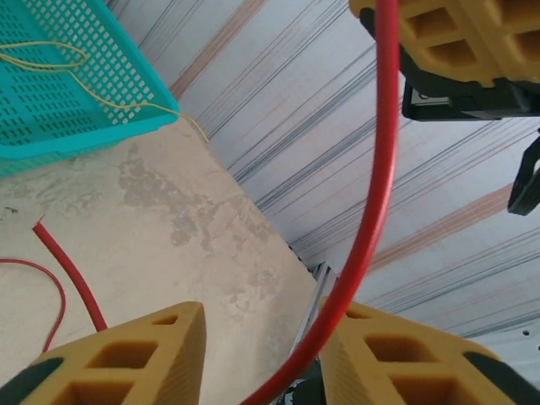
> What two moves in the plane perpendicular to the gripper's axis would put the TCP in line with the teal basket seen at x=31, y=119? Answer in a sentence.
Aligning the claw with the teal basket seen at x=31, y=119 in the gripper's frame takes 10.9 inches left and 1.8 inches down.
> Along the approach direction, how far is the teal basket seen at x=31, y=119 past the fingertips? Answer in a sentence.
The axial distance from the jaws to the teal basket is 13.7 inches.
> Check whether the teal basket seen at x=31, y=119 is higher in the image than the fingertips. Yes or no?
Yes.
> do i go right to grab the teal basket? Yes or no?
no
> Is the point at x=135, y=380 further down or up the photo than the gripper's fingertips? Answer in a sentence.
The point at x=135, y=380 is further down in the photo.
